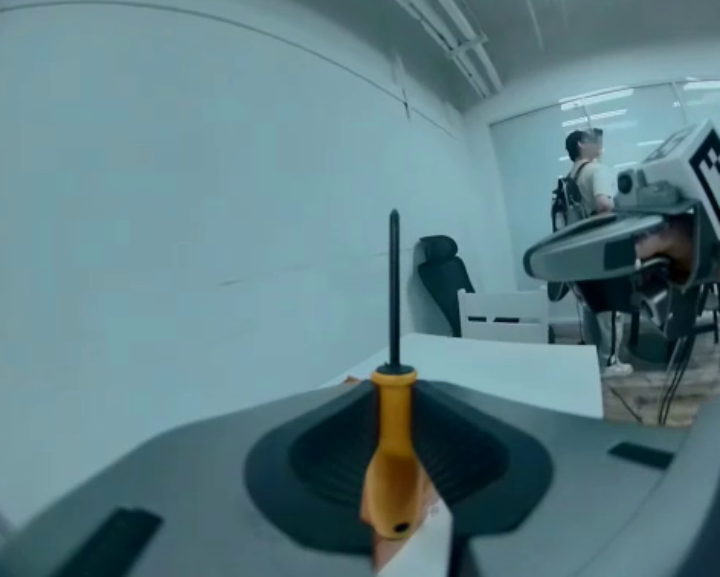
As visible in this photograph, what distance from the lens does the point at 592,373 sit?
32.3 cm

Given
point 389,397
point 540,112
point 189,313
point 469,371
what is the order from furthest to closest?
point 540,112 → point 189,313 → point 469,371 → point 389,397

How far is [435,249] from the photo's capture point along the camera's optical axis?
51.35 inches

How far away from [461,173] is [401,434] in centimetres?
238.6

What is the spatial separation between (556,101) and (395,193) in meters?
2.28

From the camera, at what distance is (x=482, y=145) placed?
2100 mm

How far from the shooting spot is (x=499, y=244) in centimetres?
227.4

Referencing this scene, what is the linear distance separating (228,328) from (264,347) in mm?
134

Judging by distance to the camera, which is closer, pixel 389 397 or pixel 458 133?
pixel 389 397

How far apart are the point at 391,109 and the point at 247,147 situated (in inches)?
41.01

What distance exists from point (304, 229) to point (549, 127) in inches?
106.47

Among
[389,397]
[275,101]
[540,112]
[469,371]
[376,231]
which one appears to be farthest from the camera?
[540,112]

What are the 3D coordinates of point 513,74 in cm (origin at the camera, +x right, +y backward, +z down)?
(164.7, -158.6, -242.2)

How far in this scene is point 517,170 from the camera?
1946mm

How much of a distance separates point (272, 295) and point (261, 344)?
0.536ft

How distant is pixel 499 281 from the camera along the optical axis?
93.45 inches

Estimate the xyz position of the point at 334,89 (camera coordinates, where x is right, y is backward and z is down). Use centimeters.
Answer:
(-16.0, -92.0, -98.6)

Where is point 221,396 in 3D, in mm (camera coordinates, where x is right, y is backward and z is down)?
(-423, -637, 328)

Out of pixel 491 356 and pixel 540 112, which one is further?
pixel 540 112

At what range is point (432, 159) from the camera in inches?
60.96

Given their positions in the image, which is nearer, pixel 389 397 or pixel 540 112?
pixel 389 397

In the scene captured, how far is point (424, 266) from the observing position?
49.92 inches

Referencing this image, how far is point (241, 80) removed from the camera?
0.63 metres
